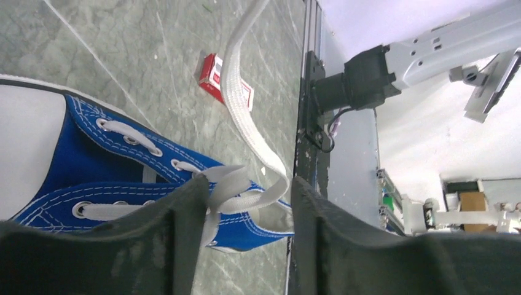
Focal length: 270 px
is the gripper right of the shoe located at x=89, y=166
yes
